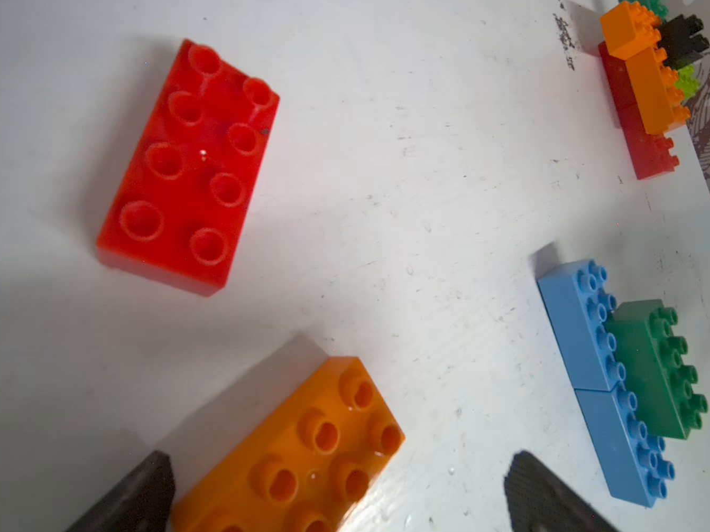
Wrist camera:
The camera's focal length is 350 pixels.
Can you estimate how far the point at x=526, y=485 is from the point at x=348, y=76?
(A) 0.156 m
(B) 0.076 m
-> (A) 0.156 m
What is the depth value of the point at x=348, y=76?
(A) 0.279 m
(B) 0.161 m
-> (B) 0.161 m
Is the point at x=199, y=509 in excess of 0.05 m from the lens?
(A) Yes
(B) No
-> (A) Yes
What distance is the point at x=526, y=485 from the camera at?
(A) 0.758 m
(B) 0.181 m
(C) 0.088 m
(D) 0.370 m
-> (C) 0.088 m
